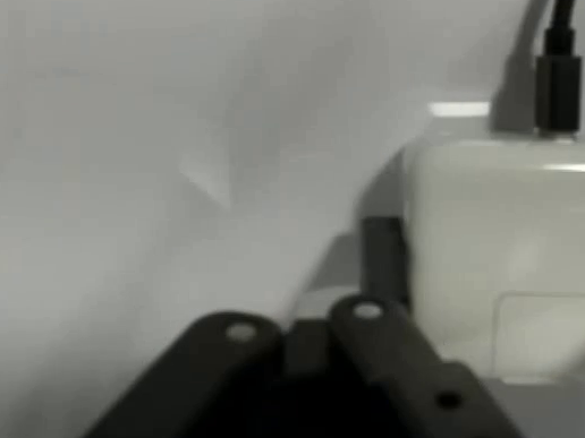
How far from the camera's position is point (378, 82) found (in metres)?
0.17

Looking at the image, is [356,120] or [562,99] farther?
[356,120]

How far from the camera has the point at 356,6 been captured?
165 millimetres

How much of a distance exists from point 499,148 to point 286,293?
62 mm

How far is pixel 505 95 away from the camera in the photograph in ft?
0.56

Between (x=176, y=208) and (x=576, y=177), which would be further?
(x=176, y=208)

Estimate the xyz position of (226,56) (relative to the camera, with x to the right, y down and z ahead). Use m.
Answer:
(-0.013, -0.033, 0.168)

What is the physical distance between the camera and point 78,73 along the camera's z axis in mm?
169

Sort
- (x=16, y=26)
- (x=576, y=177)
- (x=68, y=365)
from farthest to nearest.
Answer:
(x=68, y=365) → (x=16, y=26) → (x=576, y=177)

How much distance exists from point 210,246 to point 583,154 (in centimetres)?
8.1

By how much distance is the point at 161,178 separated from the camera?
0.18 m

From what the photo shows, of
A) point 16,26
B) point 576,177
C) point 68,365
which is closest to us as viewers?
point 576,177

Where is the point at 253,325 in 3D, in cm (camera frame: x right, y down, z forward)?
(-0.5, 1.5, 12.1)

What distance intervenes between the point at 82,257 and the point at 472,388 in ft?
0.35

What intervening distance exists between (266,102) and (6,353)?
7.9 cm

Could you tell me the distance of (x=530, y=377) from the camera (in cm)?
15.3

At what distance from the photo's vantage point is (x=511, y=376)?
0.504 ft

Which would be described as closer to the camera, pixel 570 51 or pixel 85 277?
pixel 570 51

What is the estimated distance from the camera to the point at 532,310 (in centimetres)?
15.0

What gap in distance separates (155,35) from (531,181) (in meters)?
0.08

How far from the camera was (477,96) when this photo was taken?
172 mm

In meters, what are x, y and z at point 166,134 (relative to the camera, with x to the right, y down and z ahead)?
(-0.026, -0.018, 0.173)
